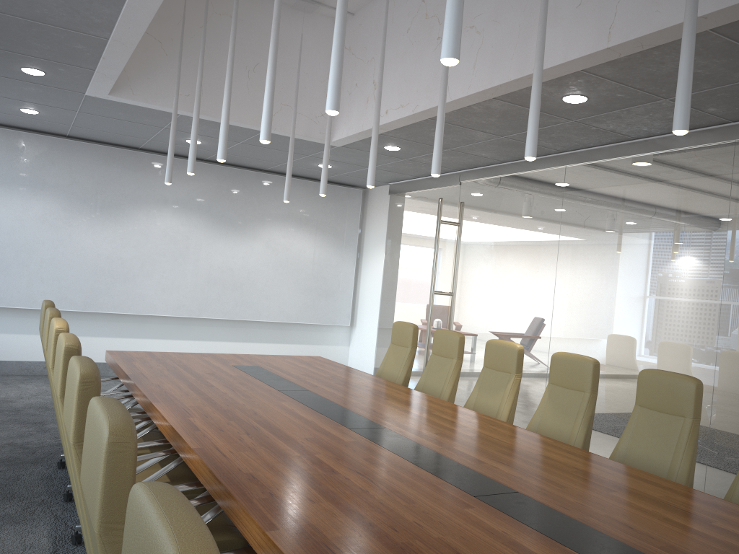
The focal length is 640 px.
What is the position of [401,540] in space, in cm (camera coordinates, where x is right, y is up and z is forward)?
(11, -94, 228)

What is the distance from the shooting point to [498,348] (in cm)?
550

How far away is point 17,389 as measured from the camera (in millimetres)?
8213

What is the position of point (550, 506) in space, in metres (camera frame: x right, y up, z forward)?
(0.79, -1.01, 2.80)

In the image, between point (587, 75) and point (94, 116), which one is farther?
point (94, 116)

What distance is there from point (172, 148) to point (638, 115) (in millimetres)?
4572

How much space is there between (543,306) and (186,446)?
5.23 meters

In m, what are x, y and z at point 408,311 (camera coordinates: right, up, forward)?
(0.62, -0.55, 10.07)

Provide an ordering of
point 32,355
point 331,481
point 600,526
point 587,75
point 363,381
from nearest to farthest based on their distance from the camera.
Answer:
point 600,526
point 331,481
point 587,75
point 363,381
point 32,355

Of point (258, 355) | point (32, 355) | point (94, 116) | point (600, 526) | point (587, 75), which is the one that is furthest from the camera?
point (32, 355)

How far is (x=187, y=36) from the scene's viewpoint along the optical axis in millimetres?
7055

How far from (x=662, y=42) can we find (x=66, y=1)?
3.95 m

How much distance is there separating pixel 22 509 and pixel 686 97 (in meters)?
4.82

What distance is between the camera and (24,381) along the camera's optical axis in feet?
28.7

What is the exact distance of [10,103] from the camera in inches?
297

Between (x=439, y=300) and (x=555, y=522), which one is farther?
(x=439, y=300)

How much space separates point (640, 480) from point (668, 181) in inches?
149

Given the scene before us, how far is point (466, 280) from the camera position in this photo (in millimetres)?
8860

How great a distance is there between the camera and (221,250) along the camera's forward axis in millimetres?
10358

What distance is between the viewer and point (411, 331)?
674cm

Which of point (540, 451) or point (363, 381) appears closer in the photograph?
point (540, 451)

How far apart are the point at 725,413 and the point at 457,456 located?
10.9 feet

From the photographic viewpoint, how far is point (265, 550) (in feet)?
7.31
